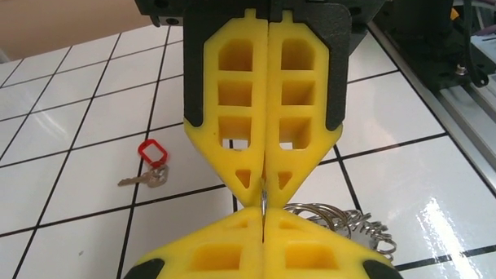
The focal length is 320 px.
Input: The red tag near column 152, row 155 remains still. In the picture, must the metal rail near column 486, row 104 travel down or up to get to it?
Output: down
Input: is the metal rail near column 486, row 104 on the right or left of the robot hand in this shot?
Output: right
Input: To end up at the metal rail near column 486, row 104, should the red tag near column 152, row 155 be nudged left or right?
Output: right
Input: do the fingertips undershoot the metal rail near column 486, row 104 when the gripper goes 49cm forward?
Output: no
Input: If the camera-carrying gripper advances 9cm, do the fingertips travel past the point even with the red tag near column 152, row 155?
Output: no
